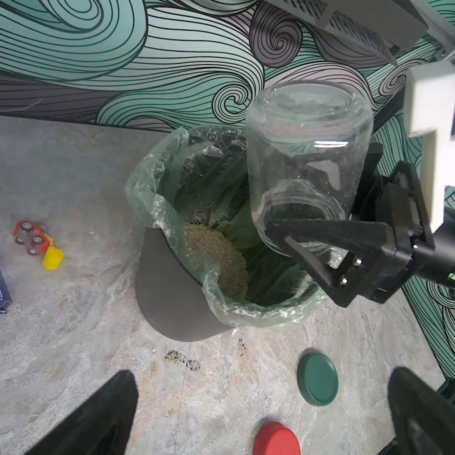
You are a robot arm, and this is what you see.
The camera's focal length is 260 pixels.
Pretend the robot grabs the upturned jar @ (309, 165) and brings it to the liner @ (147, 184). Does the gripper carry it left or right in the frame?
Left.
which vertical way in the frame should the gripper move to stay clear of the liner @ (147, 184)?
Down.
